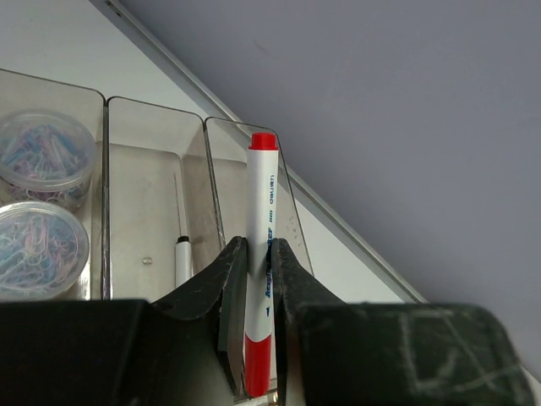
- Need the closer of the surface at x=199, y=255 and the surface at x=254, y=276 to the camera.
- the surface at x=254, y=276
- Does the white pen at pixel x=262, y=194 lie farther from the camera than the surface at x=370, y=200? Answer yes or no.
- no
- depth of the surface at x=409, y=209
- 40.7 centimeters
